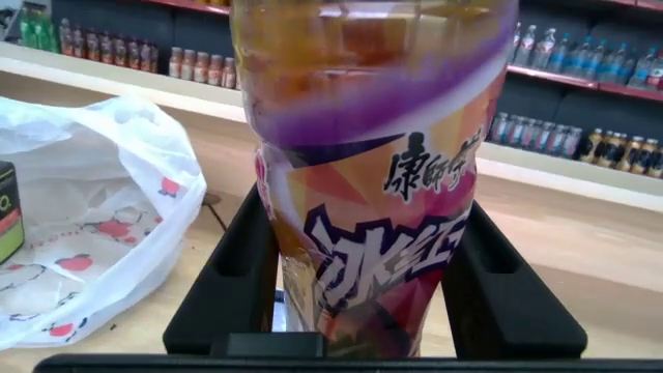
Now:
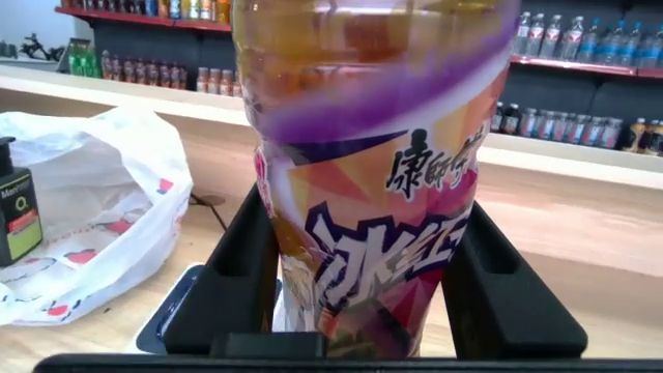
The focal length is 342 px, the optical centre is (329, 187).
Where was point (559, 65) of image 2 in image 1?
[529, 73]
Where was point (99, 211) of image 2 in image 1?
[86, 209]
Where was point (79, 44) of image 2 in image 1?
[33, 8]
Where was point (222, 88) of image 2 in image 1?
[196, 71]
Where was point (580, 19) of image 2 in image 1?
[553, 31]
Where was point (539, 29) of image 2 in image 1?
[516, 37]
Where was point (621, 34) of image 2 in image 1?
[587, 49]
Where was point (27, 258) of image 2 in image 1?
[9, 264]
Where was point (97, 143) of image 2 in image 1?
[89, 134]
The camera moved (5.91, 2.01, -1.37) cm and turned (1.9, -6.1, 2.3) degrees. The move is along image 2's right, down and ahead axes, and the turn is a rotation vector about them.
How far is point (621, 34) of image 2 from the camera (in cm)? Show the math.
Same point in image 1: (587, 49)
Lens distortion: small
Corrected for the turn = (587, 49) rotated by (-1.9, 6.1, -2.3) degrees = (639, 38)
Parallax in x = 639 - 621 = 18 px
Pixels from centre = 639 - 329 = 310 px
Depth = (focal length * move right - pixels from centre * move ahead) / parallax = (342 * 5.91 - 310 * (-1.37)) / 18 = (2021.22 - (-424.7)) / 18 = 2445.92 / 18 = 135.9 cm
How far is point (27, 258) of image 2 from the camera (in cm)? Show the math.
Same point in image 1: (9, 264)
Lens distortion: small
Corrected for the turn = (9, 264) rotated by (-1.9, 6.1, -2.3) degrees = (72, 280)
Parallax in x = 72 - 27 = 45 px
Pixels from centre = 72 - 329 = -257 px
Depth = (focal length * move right - pixels from centre * move ahead) / parallax = (342 * 5.91 - (-257) * (-1.37)) / 45 = (2021.22 - 352.09) / 45 = 1669.13 / 45 = 37.1 cm
